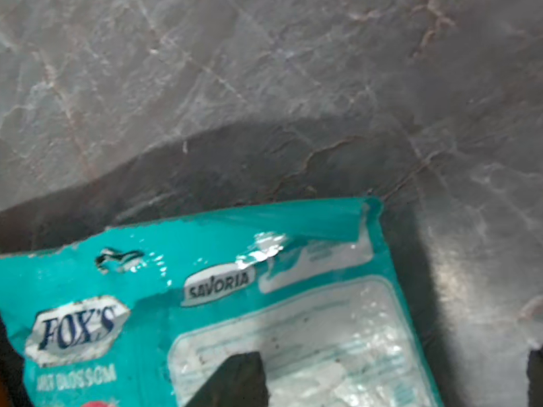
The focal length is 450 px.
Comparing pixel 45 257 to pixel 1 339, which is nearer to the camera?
pixel 45 257

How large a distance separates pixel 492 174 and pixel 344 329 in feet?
0.15

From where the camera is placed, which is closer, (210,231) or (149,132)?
(210,231)

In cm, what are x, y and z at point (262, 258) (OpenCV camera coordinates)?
(-0.1, 1.1, 11.2)

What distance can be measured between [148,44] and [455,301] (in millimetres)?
101

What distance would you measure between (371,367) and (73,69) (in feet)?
0.36

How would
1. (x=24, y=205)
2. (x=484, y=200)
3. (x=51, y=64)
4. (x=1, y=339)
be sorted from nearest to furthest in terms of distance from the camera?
(x=484, y=200) < (x=51, y=64) < (x=24, y=205) < (x=1, y=339)

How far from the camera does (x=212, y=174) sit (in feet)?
0.43

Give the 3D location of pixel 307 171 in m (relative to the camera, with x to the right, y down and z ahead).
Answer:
(0.010, -0.008, 0.118)

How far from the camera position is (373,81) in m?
0.10

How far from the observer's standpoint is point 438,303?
4.51 inches

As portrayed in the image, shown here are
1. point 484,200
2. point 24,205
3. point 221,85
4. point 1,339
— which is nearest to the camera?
point 484,200

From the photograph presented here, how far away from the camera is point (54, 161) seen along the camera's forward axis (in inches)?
6.20

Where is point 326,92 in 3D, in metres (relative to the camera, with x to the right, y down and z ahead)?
(0.013, -0.025, 0.108)

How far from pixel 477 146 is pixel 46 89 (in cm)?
12.2

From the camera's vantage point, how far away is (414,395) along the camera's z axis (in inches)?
4.19

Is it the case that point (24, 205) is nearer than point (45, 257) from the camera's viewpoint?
No

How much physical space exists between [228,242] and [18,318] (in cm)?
8.5

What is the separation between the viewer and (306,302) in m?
0.11

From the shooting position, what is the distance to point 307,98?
0.365 feet

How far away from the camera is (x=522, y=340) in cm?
10.7

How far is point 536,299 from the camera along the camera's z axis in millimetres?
102
